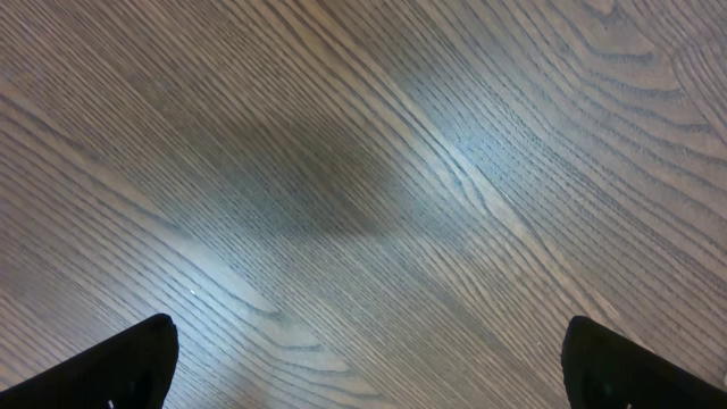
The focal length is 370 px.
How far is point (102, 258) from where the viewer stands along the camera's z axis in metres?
0.245

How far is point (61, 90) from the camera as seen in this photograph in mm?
219

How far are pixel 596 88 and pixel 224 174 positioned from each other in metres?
0.240

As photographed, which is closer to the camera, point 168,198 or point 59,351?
point 168,198

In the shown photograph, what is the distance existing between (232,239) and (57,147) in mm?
120

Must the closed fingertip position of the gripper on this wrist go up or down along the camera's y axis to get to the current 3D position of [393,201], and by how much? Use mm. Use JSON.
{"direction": "up", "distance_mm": 36}

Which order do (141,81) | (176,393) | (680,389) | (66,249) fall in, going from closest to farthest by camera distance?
1. (680,389)
2. (141,81)
3. (66,249)
4. (176,393)

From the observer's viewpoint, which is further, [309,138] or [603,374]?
[309,138]

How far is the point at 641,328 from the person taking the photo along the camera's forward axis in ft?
0.880

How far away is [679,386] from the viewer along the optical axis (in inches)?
2.42

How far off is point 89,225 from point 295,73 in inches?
6.62

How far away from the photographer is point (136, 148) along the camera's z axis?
0.228 m

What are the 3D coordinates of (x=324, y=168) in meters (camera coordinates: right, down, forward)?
(-0.026, -0.023, 0.234)

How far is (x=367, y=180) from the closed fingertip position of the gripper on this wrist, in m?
0.150

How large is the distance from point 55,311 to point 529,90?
350 mm

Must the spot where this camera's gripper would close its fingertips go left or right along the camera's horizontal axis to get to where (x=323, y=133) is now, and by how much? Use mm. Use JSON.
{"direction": "left", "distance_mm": 25}

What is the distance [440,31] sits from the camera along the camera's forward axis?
0.715ft

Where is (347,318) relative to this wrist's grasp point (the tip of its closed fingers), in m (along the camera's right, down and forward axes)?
(-0.012, 0.046, 0.164)

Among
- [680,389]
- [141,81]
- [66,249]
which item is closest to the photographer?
[680,389]

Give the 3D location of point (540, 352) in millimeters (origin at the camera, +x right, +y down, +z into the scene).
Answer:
(129, 109, 270)

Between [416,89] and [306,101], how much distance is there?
0.222 ft

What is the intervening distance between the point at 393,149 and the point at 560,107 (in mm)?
108

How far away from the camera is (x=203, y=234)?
242 millimetres

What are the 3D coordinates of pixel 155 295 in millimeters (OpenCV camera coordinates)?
(-145, 62, 252)

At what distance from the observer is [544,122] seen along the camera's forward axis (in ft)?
0.760

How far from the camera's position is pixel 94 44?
0.701ft

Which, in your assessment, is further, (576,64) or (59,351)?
(59,351)
